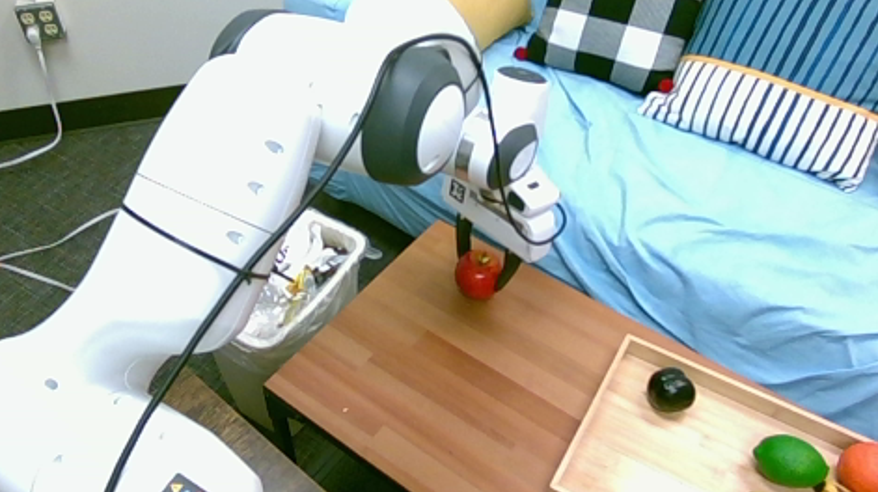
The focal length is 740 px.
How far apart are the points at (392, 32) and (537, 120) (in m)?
0.416
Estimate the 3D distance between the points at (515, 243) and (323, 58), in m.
0.581
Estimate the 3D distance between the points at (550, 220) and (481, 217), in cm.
11.4
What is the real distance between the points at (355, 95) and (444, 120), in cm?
6.8
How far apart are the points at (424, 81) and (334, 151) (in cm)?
9.0
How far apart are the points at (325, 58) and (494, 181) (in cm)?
42.0
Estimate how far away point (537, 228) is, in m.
1.021
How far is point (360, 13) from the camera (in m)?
0.635
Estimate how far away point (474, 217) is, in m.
1.122
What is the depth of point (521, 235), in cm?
105.0
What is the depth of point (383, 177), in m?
0.566
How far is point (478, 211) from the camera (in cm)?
111.0
